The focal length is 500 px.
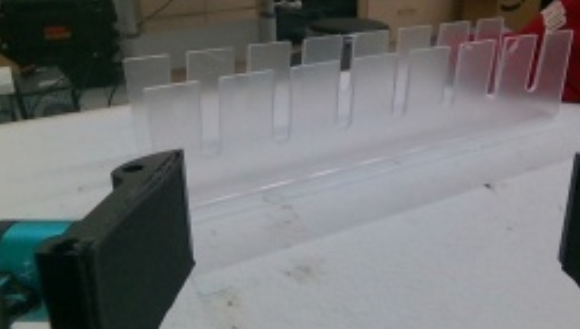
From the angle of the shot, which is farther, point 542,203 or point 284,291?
point 542,203

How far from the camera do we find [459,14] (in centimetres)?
326.0

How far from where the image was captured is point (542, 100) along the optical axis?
351 millimetres

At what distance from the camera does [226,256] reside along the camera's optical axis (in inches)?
9.03

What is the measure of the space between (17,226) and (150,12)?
94.43 inches

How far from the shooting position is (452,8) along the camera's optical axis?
3.212 meters

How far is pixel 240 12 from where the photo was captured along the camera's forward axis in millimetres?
2143

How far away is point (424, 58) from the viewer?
29.2cm

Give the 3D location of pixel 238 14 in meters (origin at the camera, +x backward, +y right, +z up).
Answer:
(-2.095, -0.212, 0.625)

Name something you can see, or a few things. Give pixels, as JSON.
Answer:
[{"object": "clear rack", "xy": [346, 97]}]

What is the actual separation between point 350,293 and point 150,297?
13.1 cm

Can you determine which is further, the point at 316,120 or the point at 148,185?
the point at 316,120

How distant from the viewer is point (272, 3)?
206.3cm

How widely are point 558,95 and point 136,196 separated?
1.184 ft

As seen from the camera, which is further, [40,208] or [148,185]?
[40,208]

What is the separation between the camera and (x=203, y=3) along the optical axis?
2.345 meters

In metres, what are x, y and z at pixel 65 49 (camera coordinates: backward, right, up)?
(-2.496, -1.083, 0.560)

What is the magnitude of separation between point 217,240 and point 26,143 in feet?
0.651
